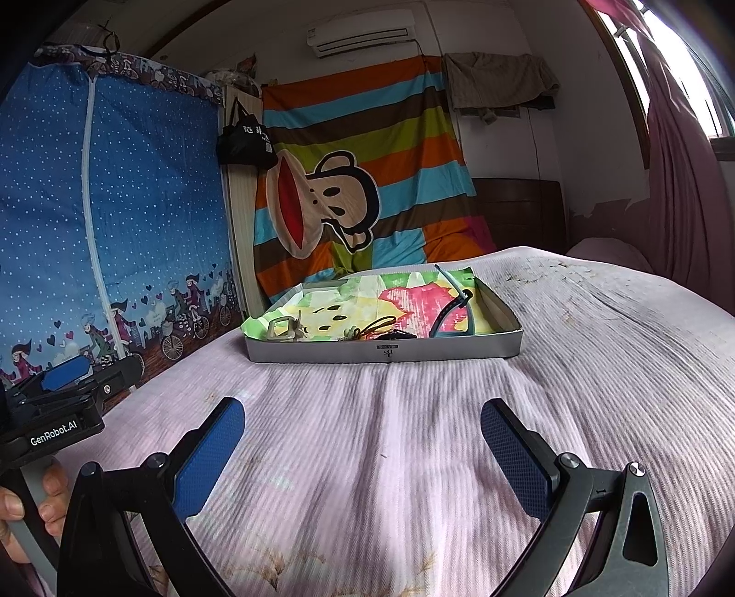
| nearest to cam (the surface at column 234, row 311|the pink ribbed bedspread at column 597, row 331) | The pink ribbed bedspread at column 597, row 331. |
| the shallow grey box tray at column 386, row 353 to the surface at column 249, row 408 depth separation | 0.064 m. |
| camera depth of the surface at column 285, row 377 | 0.308 m. |
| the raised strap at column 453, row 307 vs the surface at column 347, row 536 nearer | The surface at column 347, row 536. |
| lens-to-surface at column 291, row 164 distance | 1.468 m. |
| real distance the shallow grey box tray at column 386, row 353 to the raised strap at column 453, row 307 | 0.092 m. |
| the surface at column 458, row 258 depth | 1.263 m. |
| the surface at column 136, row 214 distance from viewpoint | 0.689 m. |
